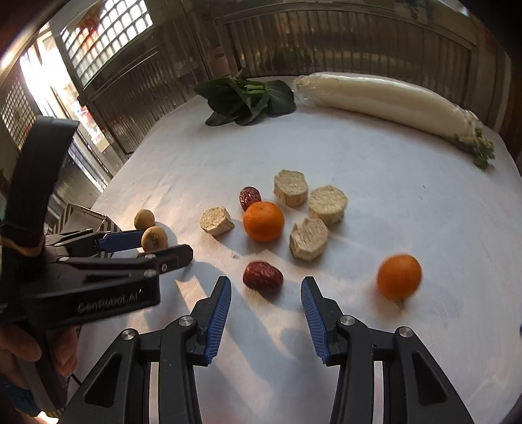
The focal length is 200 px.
1. Determine the physical width of the red date. In centimetres, please. No need to be exact.
~3 centimeters
2. Find the distance between the larger orange at <263, 221> and the camera. In centimetres, please. No need to be exact.
~15 centimeters
3. How much distance lies between the red date at <263, 275> and the small orange at <399, 276>, point to point, in centimetres? No need to be exact.
~9 centimeters
